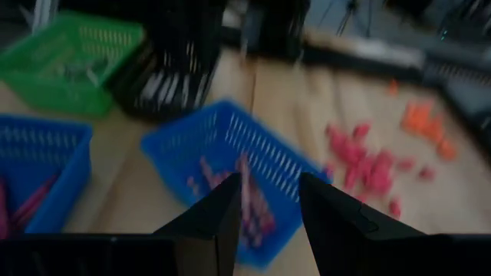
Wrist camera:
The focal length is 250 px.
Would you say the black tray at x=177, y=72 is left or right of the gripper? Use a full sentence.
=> In the photo, the black tray at x=177, y=72 is found to the left of the gripper.
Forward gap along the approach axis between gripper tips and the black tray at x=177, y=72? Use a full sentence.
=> The axial distance from the jaws to the black tray at x=177, y=72 is 12.1 in.
